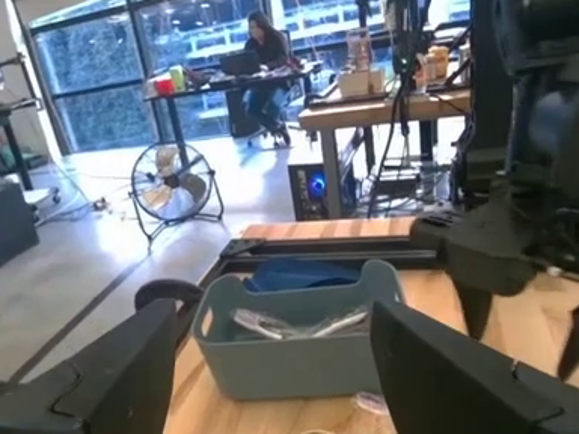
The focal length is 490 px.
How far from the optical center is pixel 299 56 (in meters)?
4.390

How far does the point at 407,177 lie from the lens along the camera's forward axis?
2.861 meters

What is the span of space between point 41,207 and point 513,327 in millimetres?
4475

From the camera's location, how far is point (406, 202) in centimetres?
261.7

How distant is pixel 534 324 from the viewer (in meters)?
0.533

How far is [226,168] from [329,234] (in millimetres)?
3675

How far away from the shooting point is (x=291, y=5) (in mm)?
4361

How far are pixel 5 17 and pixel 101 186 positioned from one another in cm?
212.6

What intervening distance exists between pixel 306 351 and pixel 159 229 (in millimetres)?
3228

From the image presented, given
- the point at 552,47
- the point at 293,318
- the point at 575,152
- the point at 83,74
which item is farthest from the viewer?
the point at 83,74

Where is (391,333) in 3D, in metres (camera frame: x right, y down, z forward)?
(0.020, 0.023, 0.097)

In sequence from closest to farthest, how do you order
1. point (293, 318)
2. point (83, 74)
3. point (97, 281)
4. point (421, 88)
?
point (293, 318) < point (421, 88) < point (97, 281) < point (83, 74)

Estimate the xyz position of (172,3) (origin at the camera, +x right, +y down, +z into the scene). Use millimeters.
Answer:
(-1112, -2014, 4584)

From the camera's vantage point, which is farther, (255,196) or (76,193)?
(76,193)

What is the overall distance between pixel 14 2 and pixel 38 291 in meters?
3.574

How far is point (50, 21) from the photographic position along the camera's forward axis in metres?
4.849

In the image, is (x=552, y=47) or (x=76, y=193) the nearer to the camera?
(x=552, y=47)

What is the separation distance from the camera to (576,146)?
0.819ft

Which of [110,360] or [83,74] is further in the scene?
[83,74]

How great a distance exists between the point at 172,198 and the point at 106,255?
2.036 ft

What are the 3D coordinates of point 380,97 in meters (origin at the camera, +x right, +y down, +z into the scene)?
(0.350, -0.467, 1.977)

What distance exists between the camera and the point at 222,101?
4.591 meters

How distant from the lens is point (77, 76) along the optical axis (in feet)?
16.415
